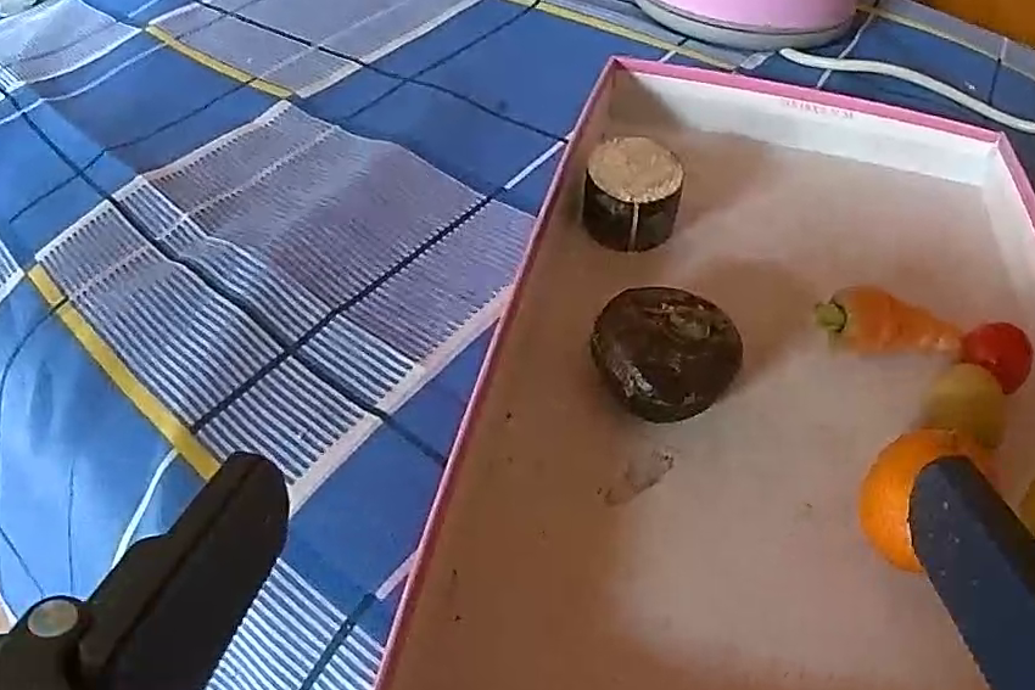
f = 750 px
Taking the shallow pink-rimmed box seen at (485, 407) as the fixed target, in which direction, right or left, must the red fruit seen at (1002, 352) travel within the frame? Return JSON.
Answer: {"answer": "left"}
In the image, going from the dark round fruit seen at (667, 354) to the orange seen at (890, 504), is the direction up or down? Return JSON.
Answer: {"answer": "down"}
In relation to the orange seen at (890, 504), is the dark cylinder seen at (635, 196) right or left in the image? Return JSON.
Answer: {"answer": "left"}
